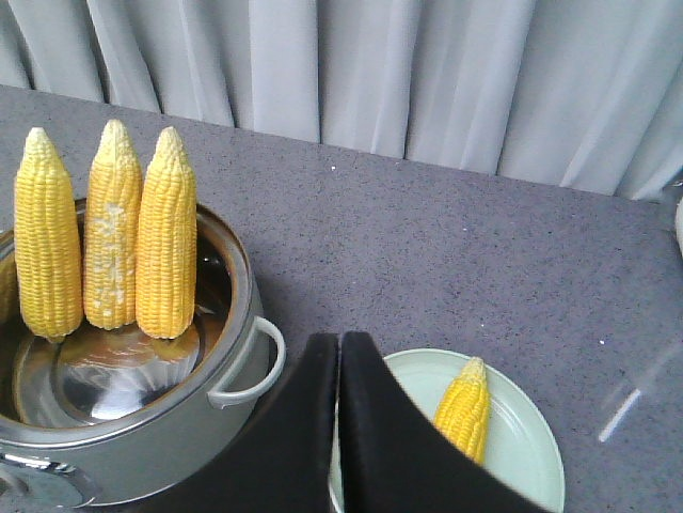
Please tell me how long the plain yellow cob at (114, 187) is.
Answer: ~17.9 centimetres
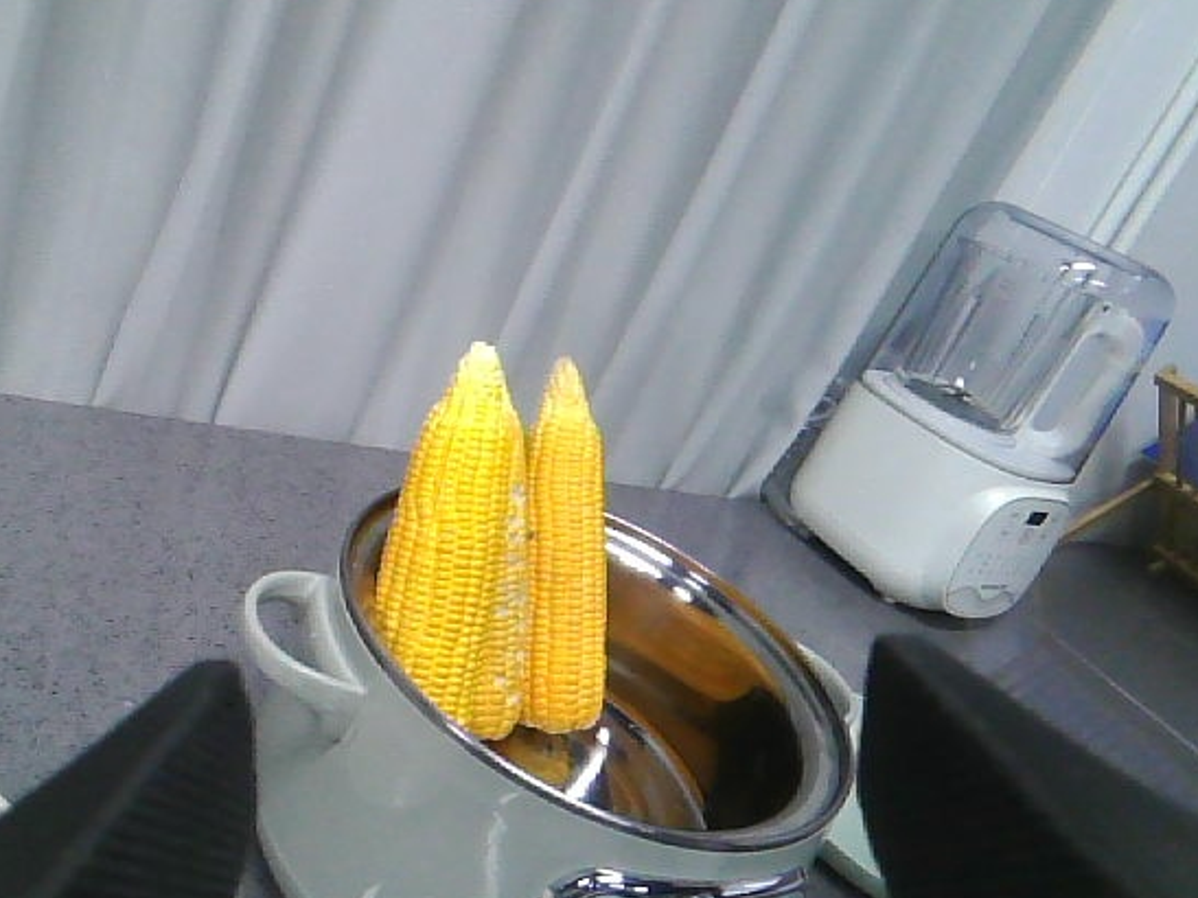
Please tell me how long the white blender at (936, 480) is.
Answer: ~35.7 centimetres
